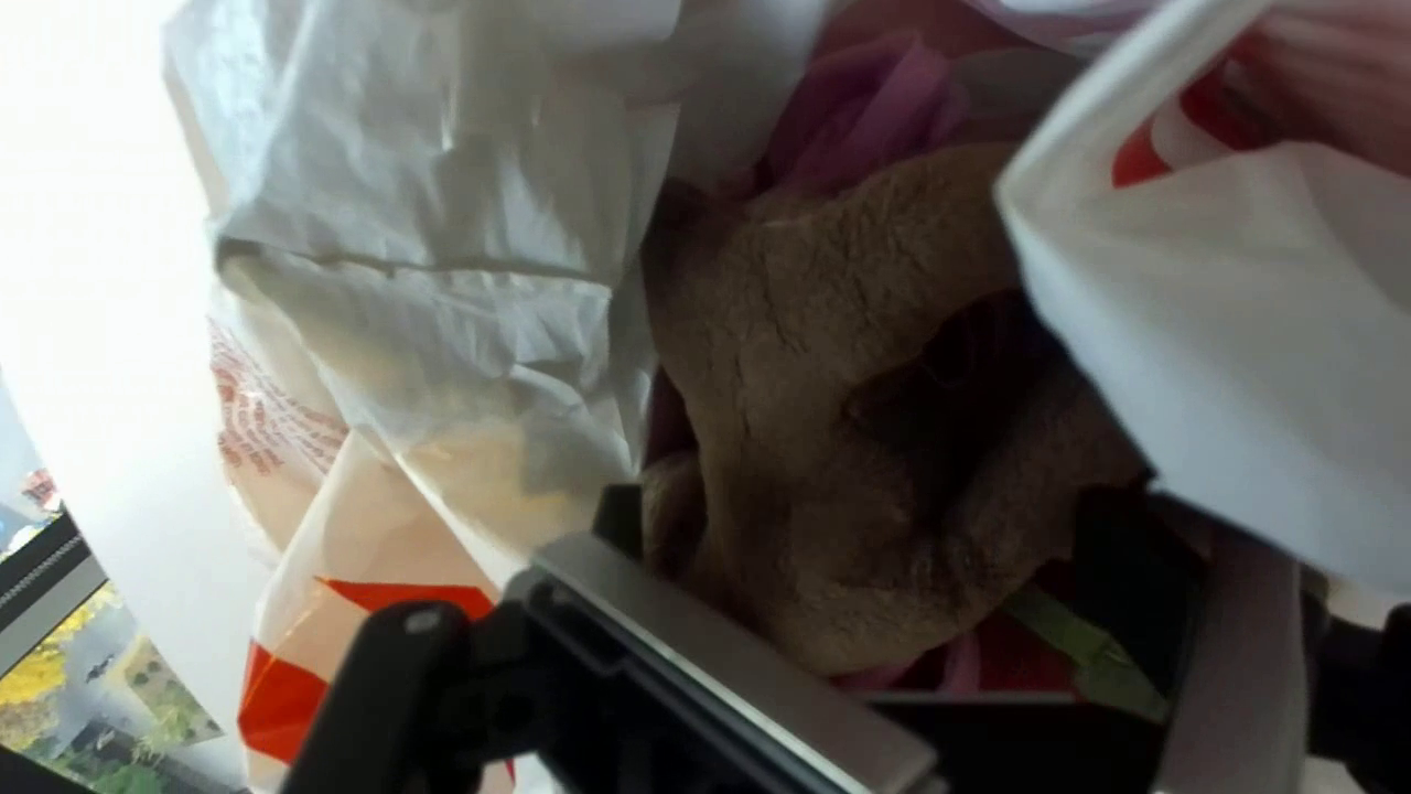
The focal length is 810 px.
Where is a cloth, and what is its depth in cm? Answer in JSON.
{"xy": [871, 116], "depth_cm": 16.7}
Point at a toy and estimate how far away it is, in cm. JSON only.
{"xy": [794, 364], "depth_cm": 14.3}
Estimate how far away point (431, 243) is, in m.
0.134
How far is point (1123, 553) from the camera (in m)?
0.144
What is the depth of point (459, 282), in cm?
13.9
